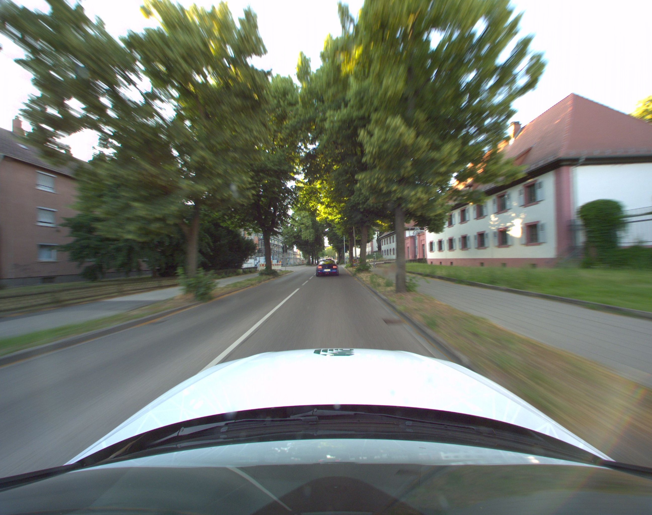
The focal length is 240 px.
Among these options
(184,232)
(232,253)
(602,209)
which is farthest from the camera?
(232,253)

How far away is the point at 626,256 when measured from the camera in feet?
40.0

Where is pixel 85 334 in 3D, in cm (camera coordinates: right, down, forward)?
(-541, 171, 539)

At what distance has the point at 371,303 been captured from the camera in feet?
26.8

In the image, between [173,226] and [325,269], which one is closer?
[173,226]

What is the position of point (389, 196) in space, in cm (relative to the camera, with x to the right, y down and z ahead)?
(208, -210, 862)

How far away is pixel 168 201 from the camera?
8.70 m

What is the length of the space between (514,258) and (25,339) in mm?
26217

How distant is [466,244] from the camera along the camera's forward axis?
90.7ft

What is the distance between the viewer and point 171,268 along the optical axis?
2257cm

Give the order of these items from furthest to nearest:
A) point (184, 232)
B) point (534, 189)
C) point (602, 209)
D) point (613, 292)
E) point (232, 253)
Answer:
point (232, 253), point (534, 189), point (602, 209), point (184, 232), point (613, 292)

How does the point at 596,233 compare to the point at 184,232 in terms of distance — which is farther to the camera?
the point at 596,233

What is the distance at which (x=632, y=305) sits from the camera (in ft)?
18.1

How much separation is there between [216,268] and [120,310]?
630 inches

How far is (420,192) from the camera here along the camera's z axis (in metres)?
8.44

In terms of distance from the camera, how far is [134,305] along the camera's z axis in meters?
8.89

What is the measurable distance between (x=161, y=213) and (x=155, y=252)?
43.7 ft

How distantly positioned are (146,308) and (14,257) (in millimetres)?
18304

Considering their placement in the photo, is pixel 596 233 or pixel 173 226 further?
pixel 596 233

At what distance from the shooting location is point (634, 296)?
6187 millimetres

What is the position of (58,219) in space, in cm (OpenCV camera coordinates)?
(-2239, -295, 2010)

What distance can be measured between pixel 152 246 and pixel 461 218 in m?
30.2

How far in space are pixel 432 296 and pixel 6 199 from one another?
91.0 feet
